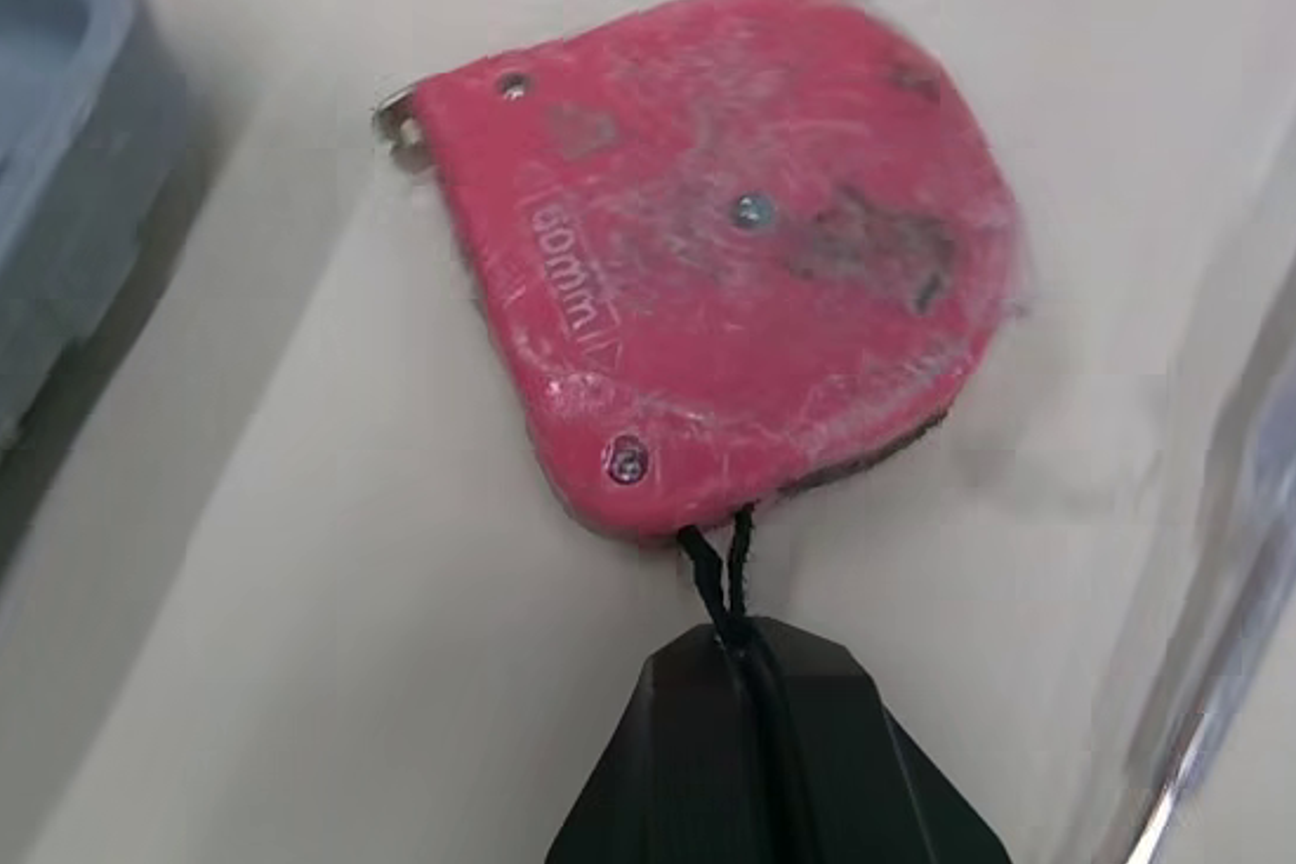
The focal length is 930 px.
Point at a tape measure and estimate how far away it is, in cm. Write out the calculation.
Location: (734, 234)
Opposite edges: (493, 344), (974, 117)
Apparent size = sqrt((974 - 493)^2 + (344 - 117)^2) = 532 px
True size: about 5.9 cm
Depth = focal length * true size / apparent size = 930 * 5.9 / 532 = 10.3 cm
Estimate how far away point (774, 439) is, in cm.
9.3
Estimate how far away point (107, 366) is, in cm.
11.2
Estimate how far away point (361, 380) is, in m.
0.111
